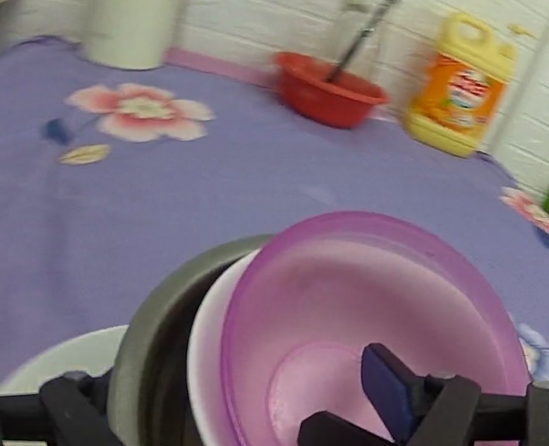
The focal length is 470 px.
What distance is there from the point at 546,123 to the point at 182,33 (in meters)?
0.760

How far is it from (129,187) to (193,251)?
0.283 feet

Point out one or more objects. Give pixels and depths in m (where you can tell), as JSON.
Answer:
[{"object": "yellow detergent bottle", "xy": [463, 85], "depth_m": 0.705}, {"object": "red bowl", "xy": [327, 88], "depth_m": 0.608}, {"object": "translucent purple bowl", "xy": [362, 325], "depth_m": 0.173}, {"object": "grey metal bowl", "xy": [141, 344], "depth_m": 0.116}, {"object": "white bowl", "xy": [207, 357]}, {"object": "white plate", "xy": [59, 363]}]

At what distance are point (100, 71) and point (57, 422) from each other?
1.895 ft

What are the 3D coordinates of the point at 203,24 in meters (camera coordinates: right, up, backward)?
(-0.115, 0.324, -0.716)

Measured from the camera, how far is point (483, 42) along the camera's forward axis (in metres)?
0.689

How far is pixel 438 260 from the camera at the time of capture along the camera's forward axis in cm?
16.5

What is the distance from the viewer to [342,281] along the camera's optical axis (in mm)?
168

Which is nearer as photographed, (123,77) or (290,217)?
(290,217)

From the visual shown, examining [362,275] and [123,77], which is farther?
[123,77]

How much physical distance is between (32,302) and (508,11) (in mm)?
886

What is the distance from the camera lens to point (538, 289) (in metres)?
0.452

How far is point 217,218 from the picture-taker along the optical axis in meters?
0.366

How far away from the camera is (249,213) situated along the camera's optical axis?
38.7 cm

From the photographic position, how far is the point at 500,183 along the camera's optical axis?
737mm

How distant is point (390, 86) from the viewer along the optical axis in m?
0.814

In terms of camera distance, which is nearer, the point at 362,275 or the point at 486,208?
the point at 362,275

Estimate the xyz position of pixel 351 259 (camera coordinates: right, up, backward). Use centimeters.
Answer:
(2.7, -1.3, -16.7)
